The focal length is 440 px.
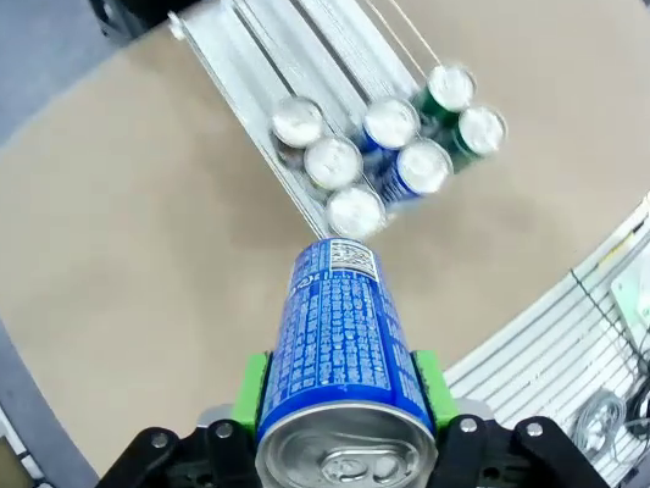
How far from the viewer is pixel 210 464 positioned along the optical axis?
96 mm

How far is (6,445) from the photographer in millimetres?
1261

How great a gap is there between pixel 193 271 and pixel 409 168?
28.4 centimetres

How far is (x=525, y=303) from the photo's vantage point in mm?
536

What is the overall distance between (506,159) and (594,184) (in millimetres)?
153

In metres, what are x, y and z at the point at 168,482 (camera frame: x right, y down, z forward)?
(-0.039, 0.059, 0.094)

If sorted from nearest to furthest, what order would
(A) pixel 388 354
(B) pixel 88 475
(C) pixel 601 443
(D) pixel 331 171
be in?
1. (A) pixel 388 354
2. (D) pixel 331 171
3. (C) pixel 601 443
4. (B) pixel 88 475

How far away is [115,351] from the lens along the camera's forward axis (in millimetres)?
501

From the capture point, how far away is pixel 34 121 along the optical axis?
1.657 ft

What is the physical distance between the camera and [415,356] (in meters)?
0.14

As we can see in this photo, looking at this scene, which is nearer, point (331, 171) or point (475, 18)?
point (331, 171)

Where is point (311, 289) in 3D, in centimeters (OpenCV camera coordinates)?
(-0.5, 1.7, 15.9)

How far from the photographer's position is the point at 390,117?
0.39 metres

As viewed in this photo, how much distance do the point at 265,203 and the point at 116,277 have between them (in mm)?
210

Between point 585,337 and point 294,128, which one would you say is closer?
point 294,128

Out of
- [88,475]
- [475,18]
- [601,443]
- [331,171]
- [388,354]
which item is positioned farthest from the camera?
[88,475]

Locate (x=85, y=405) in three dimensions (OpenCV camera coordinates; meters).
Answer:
(-0.317, 0.213, 0.494)

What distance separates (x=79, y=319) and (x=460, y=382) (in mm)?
570

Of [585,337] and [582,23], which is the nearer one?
[582,23]

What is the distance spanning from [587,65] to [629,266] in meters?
0.38

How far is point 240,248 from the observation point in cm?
51.7

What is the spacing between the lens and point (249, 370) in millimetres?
132

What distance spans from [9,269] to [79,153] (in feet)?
0.62
